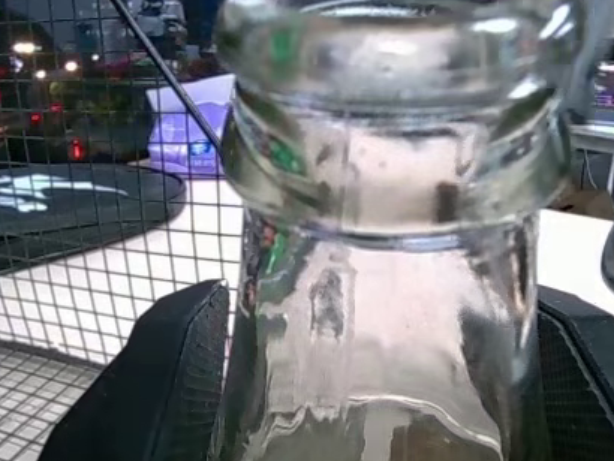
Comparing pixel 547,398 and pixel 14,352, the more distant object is pixel 14,352.
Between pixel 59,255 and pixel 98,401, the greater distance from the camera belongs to pixel 59,255.
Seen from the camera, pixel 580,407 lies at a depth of 0.07 m.
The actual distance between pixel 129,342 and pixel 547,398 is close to 0.06 m.
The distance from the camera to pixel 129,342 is 0.08 m.
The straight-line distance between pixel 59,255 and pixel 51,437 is 0.44 m.
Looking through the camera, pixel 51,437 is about 0.06 m away.
